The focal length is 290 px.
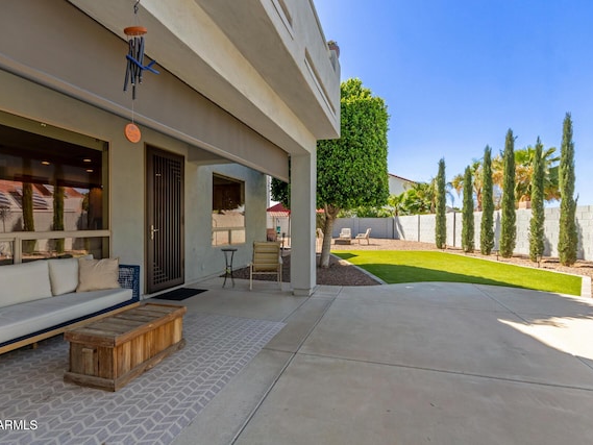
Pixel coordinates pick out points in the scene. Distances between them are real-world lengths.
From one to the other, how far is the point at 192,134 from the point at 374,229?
840 inches

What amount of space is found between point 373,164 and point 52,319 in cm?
739

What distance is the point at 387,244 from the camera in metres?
18.8

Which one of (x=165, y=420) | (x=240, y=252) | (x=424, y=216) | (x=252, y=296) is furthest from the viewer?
(x=424, y=216)

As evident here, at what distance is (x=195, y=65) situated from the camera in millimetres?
2723

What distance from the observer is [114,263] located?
444 cm

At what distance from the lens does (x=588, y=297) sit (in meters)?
6.03

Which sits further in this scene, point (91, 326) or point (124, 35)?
point (91, 326)

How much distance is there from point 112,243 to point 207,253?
2.85 metres

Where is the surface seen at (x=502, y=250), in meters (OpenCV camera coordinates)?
(8.95, 1.22, 12.60)

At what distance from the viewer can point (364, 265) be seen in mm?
10400

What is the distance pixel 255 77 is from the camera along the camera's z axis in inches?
145

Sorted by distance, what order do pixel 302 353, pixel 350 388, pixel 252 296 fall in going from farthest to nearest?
1. pixel 252 296
2. pixel 302 353
3. pixel 350 388

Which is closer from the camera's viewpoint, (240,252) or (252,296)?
(252,296)

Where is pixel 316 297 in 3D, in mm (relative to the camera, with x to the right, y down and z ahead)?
(407, 1534, 5940)

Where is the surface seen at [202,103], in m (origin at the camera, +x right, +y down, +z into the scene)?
(-1.20, -1.52, 3.74)

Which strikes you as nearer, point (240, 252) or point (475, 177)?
point (240, 252)

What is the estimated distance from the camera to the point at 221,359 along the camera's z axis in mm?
3179

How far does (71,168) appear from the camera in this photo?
470 centimetres

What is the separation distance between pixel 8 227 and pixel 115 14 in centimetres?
350

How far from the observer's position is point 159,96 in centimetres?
301

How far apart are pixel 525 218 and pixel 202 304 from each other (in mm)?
13853

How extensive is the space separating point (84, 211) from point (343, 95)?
6822 mm
